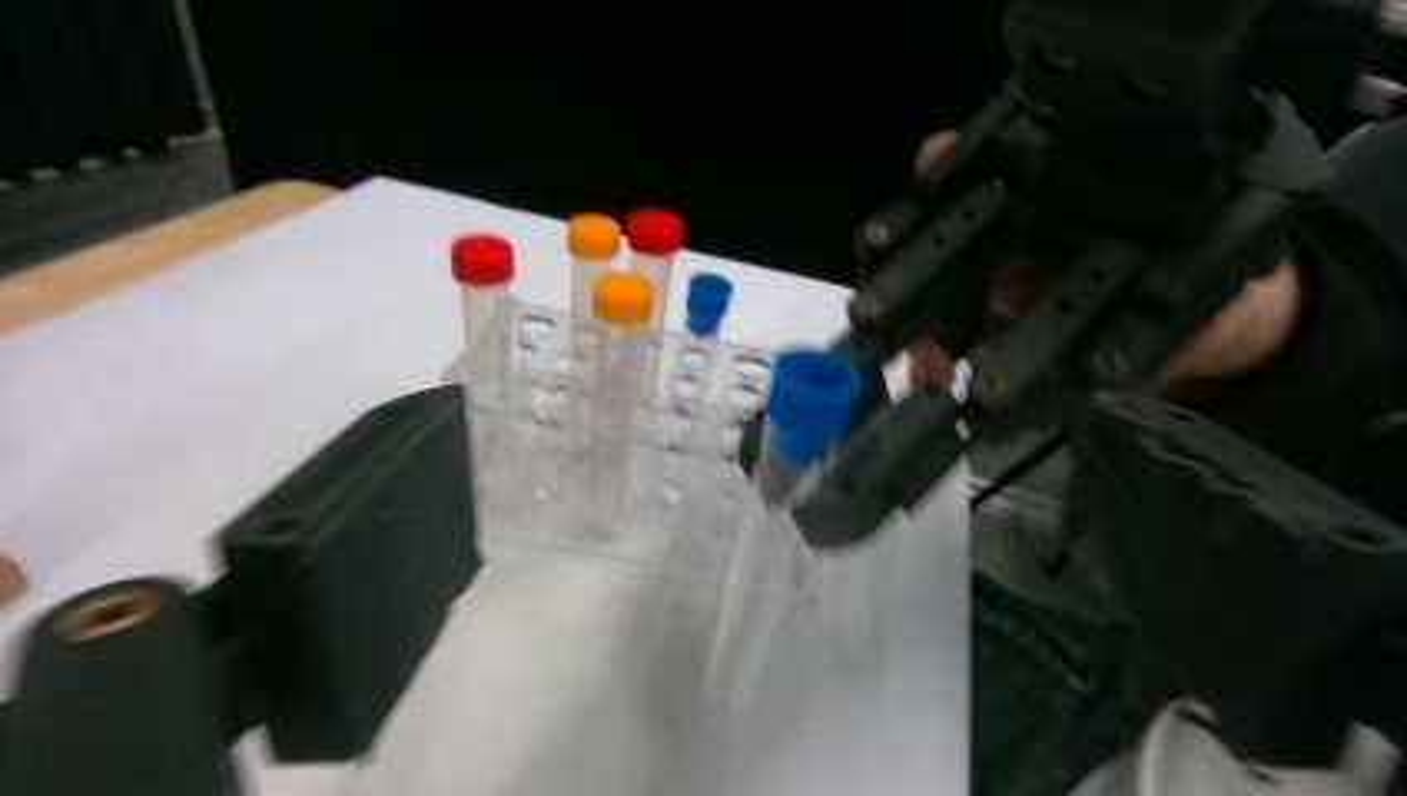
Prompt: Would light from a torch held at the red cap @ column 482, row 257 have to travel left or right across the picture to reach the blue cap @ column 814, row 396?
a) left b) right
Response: b)

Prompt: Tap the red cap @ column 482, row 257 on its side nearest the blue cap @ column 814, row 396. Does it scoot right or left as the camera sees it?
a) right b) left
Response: b)

